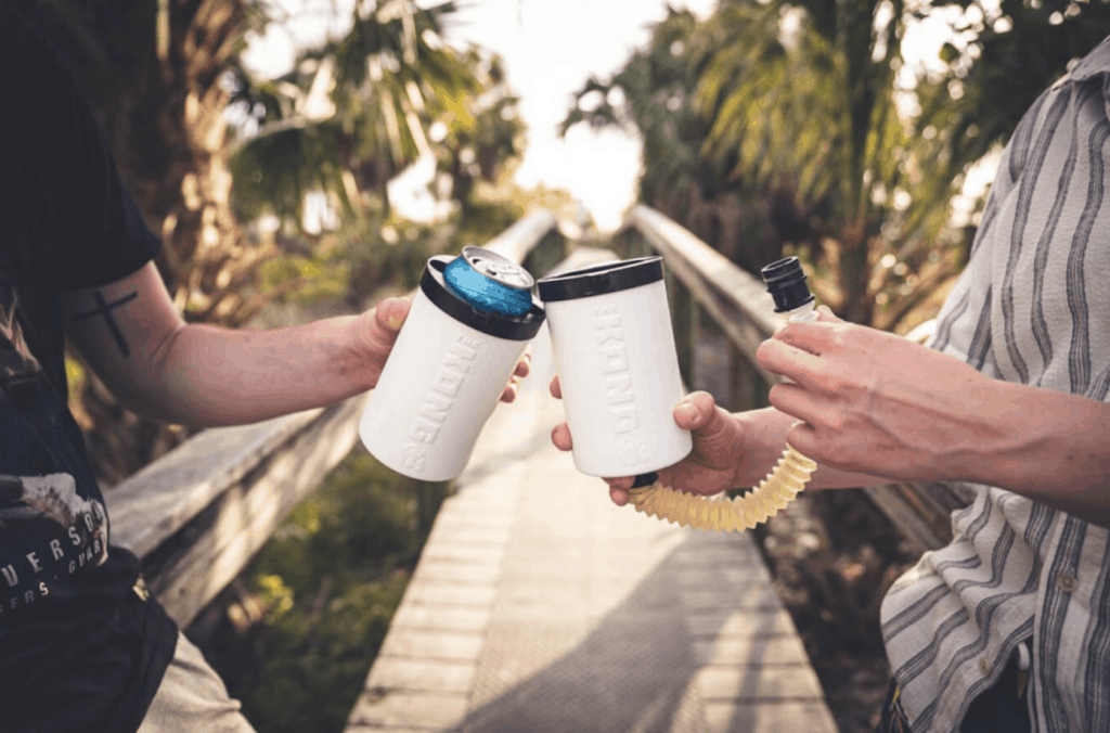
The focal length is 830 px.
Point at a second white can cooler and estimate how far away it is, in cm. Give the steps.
Pixel: (616, 365)
Edge pixels: (601, 266), (634, 474)
Size in the image = √((634 - 601)² + (474 - 266)²) = 211 px
True size ≈ 13.4 cm
Depth = focal length × true size / size in the image = 830 × 13.4 / 211 = 52.7 cm
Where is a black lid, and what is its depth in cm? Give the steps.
Pixel: (602, 279)
Edge pixels: (540, 291), (661, 267)
Size in the image = √((661 - 540)² + (291 - 267)²) = 123 px
True size ≈ 7.7 cm
Depth = focal length × true size / size in the image = 830 × 7.7 / 123 = 52.0 cm
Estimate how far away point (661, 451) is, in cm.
53.3
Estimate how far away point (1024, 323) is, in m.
0.532
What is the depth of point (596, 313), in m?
0.511
